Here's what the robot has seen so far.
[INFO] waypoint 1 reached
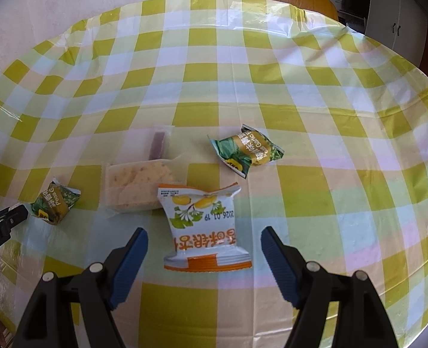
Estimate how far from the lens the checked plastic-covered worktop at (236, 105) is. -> approximately 237 mm
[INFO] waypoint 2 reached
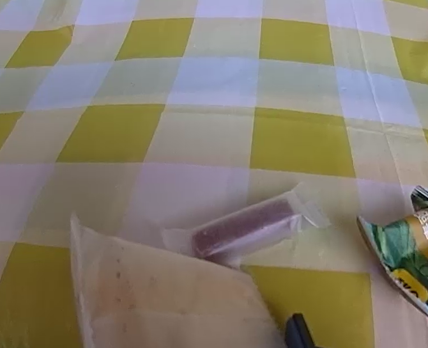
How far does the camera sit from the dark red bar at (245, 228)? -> approximately 139 mm
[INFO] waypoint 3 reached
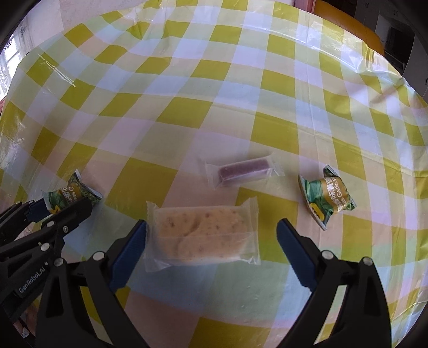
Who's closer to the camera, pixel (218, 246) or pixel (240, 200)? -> pixel (218, 246)
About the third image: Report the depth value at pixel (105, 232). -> approximately 116 mm
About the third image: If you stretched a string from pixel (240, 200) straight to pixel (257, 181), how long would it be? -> approximately 25 mm
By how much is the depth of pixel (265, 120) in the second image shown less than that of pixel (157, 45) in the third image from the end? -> 94 mm
